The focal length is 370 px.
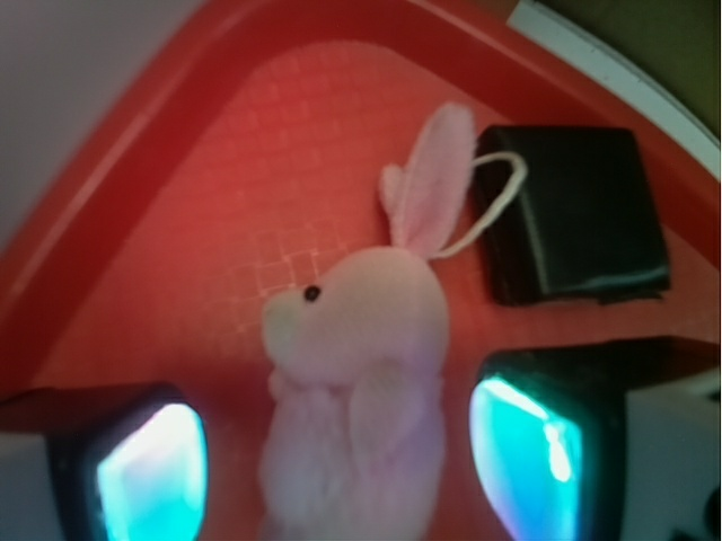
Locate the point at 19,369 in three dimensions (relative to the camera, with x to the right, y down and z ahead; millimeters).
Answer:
(-84, 24, 89)

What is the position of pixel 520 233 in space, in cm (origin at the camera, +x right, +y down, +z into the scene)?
(4.5, -1.1, 9.3)

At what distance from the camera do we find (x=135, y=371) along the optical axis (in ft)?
0.318

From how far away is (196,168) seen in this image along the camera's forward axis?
10.7 cm

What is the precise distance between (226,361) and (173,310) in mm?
20

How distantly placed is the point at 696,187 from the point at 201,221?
0.491ft

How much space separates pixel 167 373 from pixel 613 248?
121 millimetres

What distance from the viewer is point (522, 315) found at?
0.107 meters

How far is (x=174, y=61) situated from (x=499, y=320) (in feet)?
0.377

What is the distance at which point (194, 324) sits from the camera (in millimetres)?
100

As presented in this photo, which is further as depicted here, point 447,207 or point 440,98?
point 440,98

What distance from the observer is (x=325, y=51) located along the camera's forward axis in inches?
4.58

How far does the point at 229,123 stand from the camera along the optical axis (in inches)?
4.31

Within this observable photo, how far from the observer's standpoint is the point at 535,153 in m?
0.094

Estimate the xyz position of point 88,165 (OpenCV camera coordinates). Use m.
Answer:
(-0.063, -0.028, 0.089)

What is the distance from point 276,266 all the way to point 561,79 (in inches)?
3.89

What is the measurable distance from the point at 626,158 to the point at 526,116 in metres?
0.032

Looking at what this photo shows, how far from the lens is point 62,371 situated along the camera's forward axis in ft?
0.311

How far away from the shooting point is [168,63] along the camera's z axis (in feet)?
0.313
